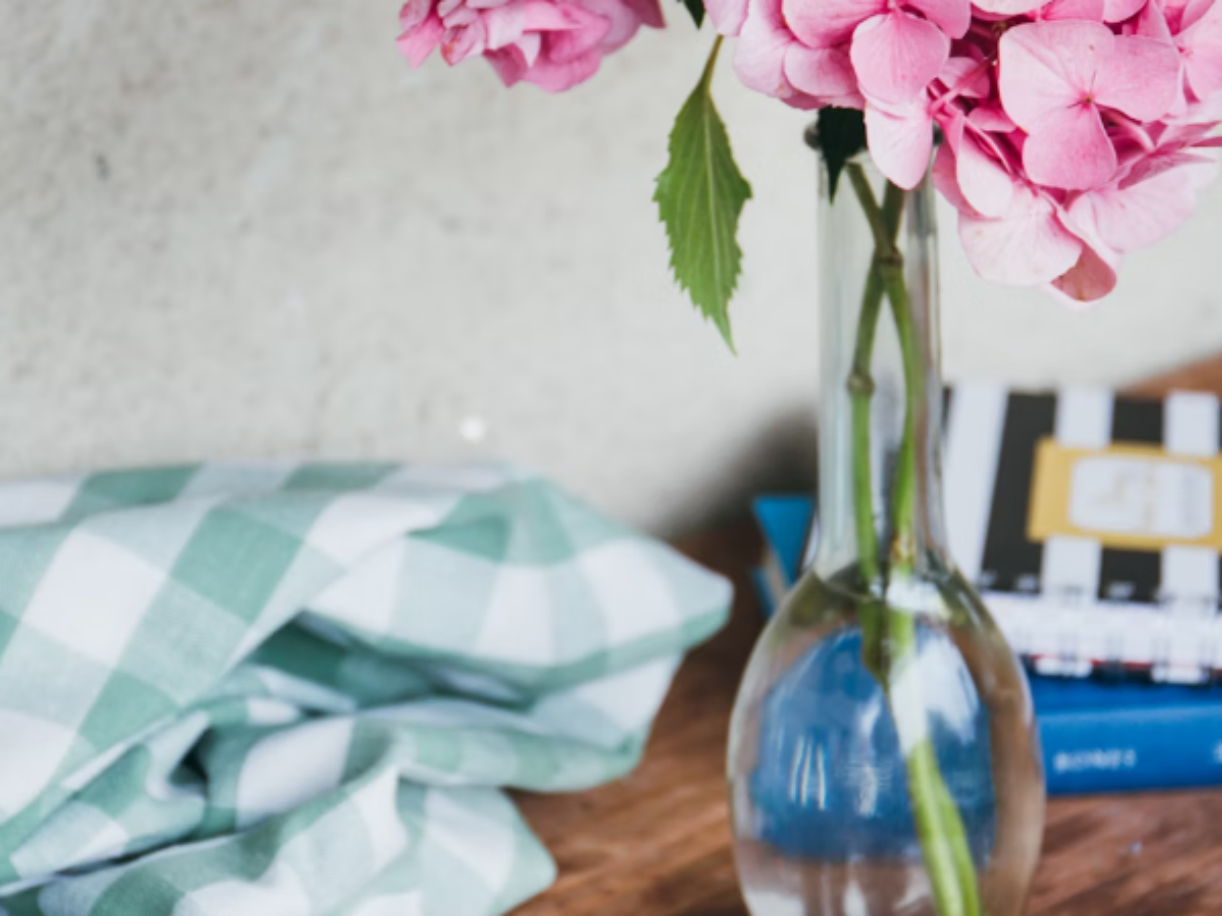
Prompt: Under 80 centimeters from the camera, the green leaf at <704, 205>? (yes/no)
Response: Yes.

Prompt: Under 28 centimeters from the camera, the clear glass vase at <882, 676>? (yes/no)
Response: No.

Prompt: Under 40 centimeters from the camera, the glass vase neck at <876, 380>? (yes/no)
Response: No.

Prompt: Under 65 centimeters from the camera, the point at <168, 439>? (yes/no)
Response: No.

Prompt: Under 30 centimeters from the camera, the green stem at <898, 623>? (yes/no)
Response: No.

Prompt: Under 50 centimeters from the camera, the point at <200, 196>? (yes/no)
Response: No.

